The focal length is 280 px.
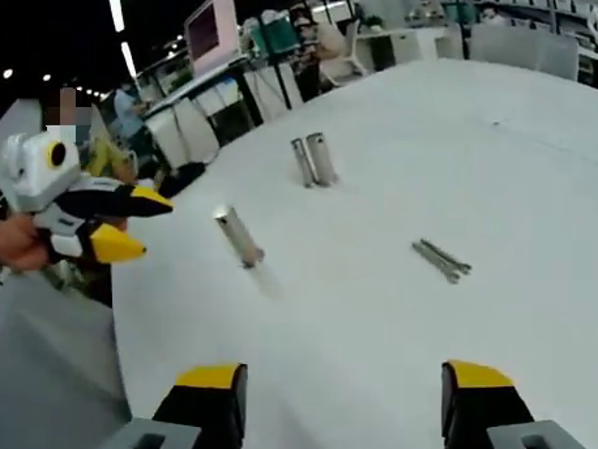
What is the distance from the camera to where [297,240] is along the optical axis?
0.273 meters

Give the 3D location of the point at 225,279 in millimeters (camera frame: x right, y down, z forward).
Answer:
(-75, 54, 266)

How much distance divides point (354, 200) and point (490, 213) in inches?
5.58

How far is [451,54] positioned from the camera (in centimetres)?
281.6

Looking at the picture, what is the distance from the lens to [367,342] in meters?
0.169

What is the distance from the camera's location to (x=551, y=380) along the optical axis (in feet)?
0.304

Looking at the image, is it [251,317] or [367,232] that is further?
[367,232]

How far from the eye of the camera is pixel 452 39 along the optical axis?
271.6 centimetres

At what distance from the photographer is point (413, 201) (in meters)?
0.260

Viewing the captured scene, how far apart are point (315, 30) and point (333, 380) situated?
2649mm

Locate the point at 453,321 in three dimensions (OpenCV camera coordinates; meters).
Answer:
(0.102, 0.064, 0.155)

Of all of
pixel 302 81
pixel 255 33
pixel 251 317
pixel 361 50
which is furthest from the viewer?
pixel 361 50

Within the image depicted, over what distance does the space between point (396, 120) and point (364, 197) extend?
22.4cm

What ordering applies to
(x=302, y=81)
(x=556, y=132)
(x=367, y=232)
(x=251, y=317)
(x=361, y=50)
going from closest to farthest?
(x=251, y=317), (x=367, y=232), (x=556, y=132), (x=302, y=81), (x=361, y=50)

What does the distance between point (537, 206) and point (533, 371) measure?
6.58 inches

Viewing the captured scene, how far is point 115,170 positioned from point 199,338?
1.023 metres

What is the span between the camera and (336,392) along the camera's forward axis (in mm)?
150

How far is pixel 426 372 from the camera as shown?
13.8 cm

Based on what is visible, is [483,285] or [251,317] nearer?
[483,285]

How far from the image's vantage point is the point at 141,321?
0.262m

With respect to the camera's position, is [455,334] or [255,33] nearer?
[455,334]

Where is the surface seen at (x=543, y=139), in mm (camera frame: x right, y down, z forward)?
(345, -135, 269)

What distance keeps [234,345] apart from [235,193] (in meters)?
0.247
